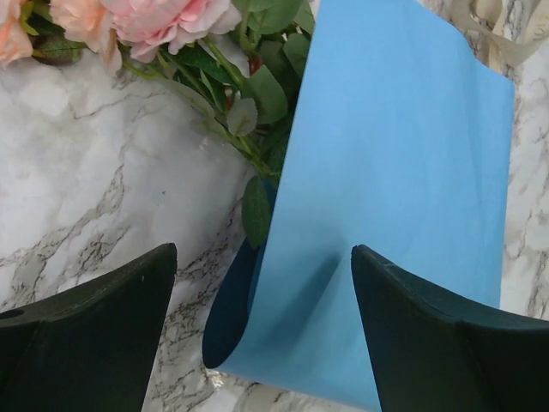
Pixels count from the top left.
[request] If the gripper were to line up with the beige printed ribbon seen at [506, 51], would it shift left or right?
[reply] The beige printed ribbon seen at [506, 51]? right.
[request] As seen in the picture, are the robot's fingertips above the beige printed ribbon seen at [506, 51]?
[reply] No.
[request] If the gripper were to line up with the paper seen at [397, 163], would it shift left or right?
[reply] The paper seen at [397, 163]? right.
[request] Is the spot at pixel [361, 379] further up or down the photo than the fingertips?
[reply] In the photo, the spot at pixel [361, 379] appears further down.
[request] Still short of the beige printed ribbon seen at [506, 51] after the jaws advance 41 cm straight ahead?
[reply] No
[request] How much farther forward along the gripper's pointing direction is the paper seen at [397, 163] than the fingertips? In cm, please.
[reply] 5.1 cm in the pointing direction.
